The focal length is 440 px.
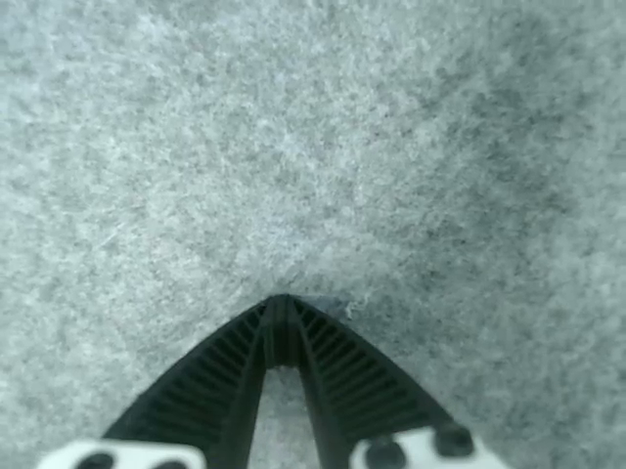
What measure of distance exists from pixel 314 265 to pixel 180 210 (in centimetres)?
4.4

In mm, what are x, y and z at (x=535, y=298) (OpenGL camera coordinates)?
(72, -20, -142)

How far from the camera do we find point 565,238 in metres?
0.14

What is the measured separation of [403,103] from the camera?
0.426 ft

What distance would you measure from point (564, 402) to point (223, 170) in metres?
0.14

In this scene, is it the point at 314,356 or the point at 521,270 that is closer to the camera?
the point at 314,356

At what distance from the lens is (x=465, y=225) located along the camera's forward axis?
13.7 centimetres

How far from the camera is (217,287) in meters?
0.14

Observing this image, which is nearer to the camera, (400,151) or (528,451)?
(400,151)

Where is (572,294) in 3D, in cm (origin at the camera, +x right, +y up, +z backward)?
(8.4, -1.9, -14.2)

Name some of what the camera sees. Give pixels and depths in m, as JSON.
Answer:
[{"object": "grey felt", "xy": [313, 147], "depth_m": 0.130}]

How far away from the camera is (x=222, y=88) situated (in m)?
0.13

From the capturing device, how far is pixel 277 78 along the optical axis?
12.6 cm

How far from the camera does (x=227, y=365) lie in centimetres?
10.1

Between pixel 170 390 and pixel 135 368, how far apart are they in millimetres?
58

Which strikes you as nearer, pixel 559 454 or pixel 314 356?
pixel 314 356

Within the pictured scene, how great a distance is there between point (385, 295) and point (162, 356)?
73 mm

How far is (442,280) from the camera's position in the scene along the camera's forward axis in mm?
139
